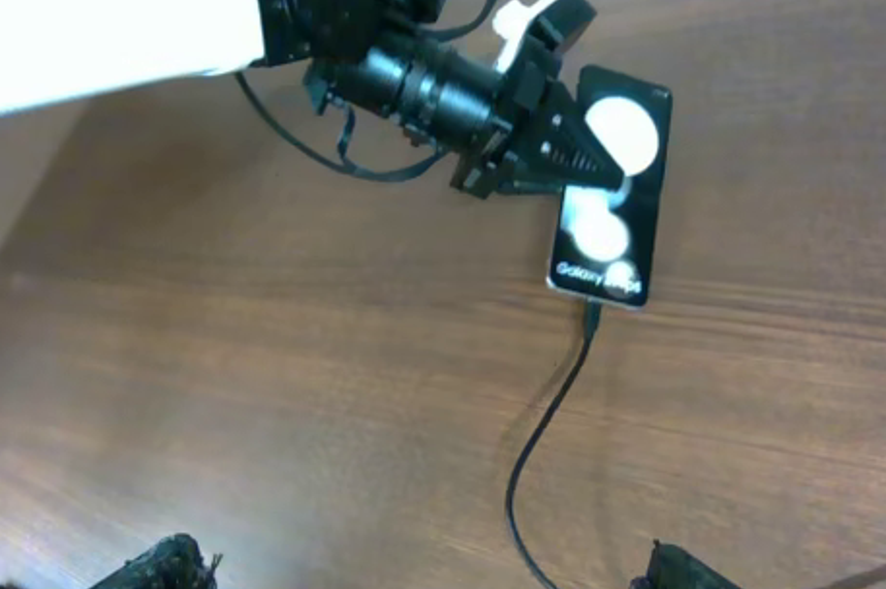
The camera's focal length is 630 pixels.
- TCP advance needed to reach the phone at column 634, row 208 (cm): 35.0
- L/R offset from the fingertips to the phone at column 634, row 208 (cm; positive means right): 13.7
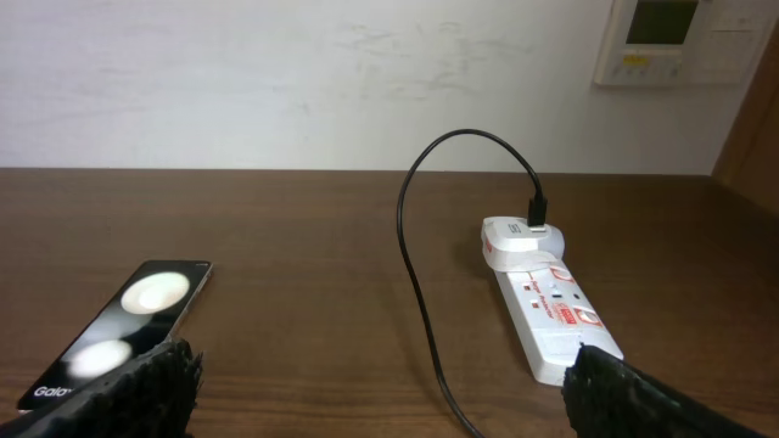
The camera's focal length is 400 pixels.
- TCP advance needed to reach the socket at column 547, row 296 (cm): 20.5
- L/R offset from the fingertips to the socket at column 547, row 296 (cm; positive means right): 13.5
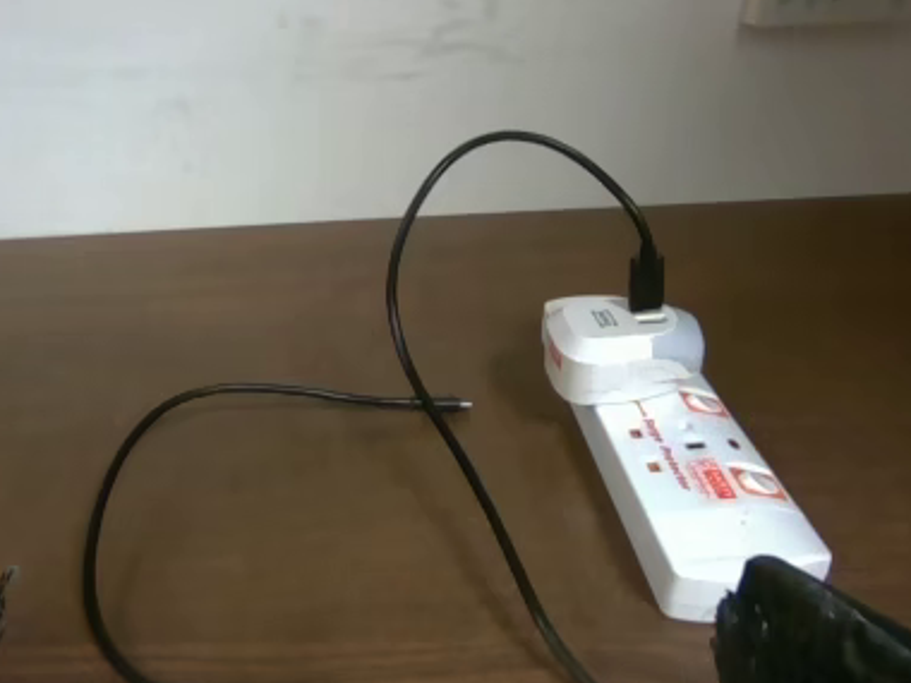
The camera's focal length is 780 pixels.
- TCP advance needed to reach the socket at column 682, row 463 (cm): 19.7
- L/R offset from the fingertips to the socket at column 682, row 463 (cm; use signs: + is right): 13.2
